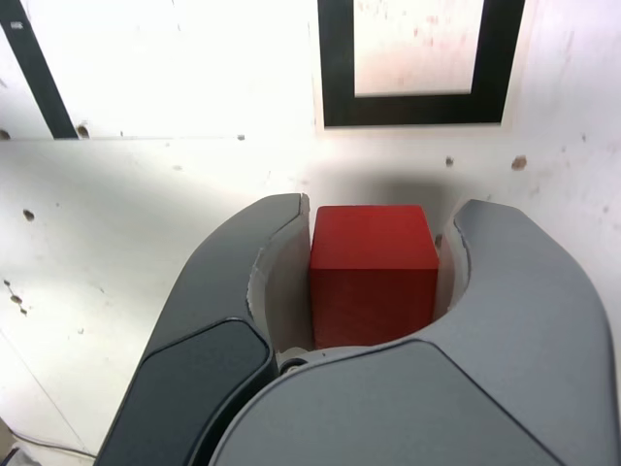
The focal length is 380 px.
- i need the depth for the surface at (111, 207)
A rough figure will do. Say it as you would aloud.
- two hundred eighty-three millimetres
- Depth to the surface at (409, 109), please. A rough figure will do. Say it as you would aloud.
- two hundred nine millimetres
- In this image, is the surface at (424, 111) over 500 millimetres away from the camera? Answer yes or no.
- no
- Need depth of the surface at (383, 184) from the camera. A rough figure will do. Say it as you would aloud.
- two hundred thirty-six millimetres
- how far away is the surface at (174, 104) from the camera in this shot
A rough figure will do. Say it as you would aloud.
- two hundred thirty-one millimetres
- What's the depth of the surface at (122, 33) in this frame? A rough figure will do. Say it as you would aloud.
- two hundred fourteen millimetres
